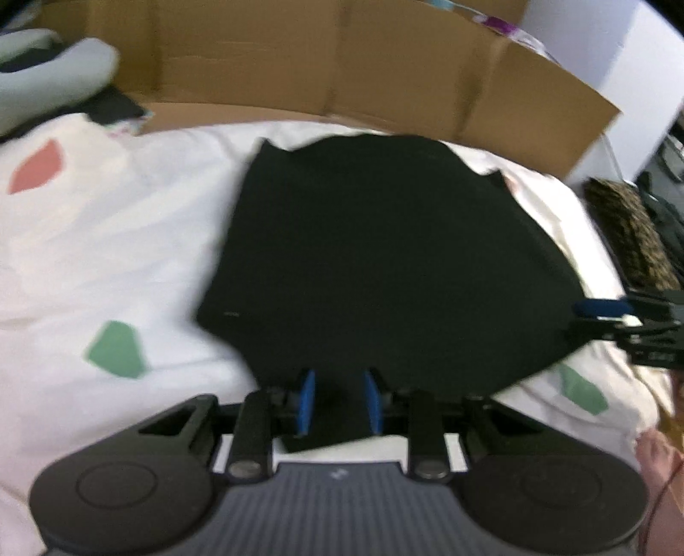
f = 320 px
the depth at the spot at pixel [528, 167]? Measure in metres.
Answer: 0.450 metres
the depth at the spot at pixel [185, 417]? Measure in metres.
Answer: 0.078 metres
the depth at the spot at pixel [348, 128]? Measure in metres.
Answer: 0.385 metres
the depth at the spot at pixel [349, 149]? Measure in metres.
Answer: 0.280 metres
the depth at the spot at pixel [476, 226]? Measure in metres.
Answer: 0.264 metres
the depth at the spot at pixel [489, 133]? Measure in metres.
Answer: 0.418 metres
